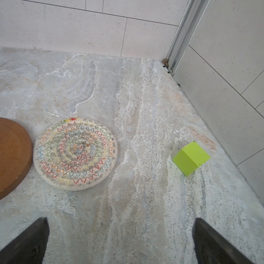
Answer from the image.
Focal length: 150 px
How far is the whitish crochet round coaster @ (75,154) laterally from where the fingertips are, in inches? It comes to 2.1 in to the left.
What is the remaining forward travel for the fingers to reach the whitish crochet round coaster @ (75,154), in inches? Estimated 4.2 in.
